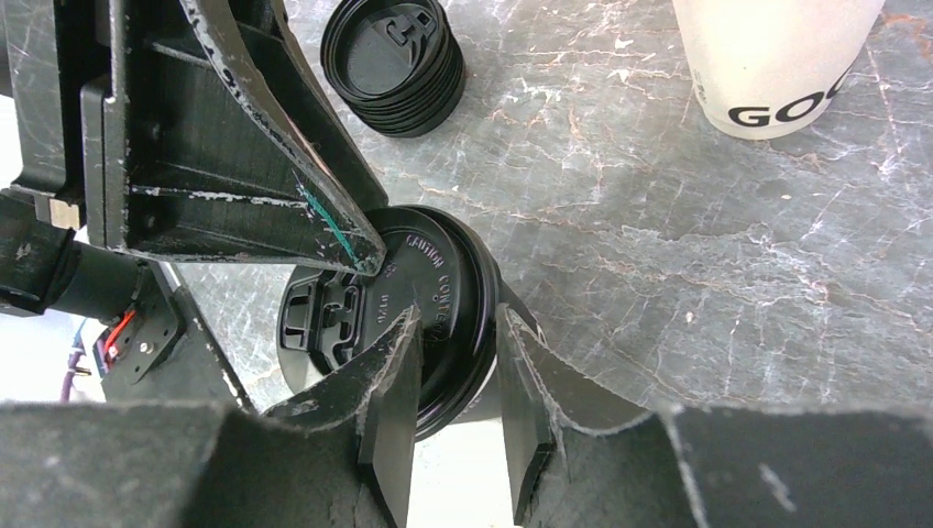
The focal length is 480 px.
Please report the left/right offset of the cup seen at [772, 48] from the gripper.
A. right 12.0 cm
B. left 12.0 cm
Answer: A
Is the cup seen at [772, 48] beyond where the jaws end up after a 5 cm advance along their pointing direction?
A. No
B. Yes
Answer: B
